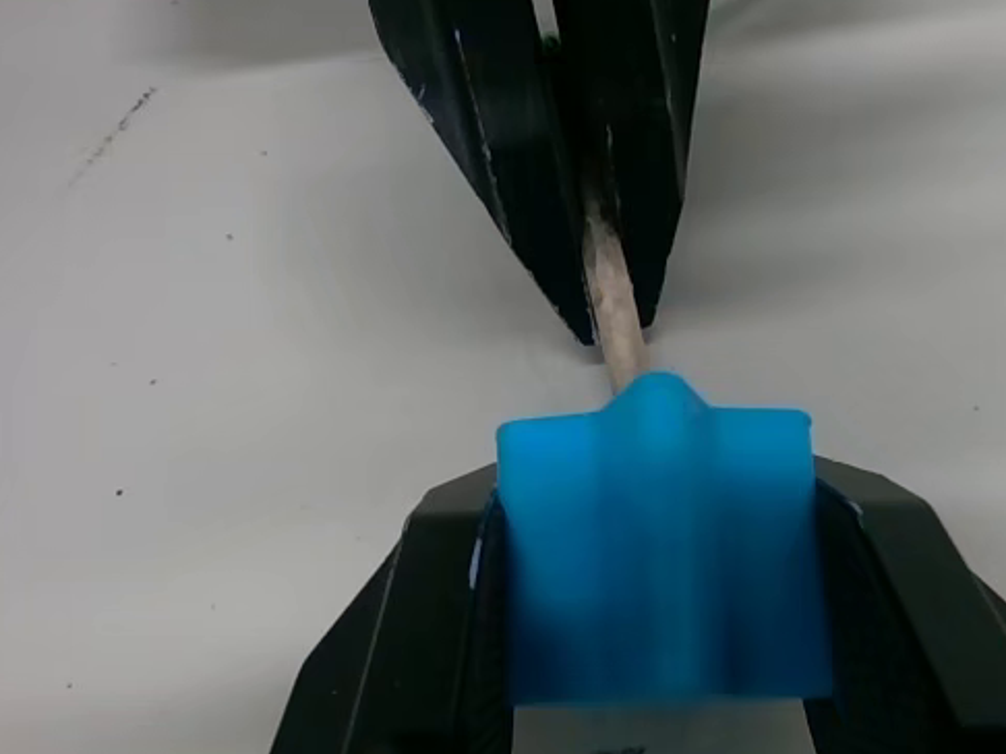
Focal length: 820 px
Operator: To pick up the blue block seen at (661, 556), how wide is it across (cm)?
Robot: 2.9 cm
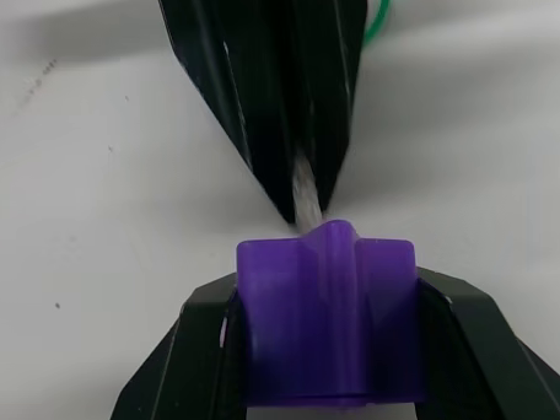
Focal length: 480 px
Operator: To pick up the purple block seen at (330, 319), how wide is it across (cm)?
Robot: 2.9 cm
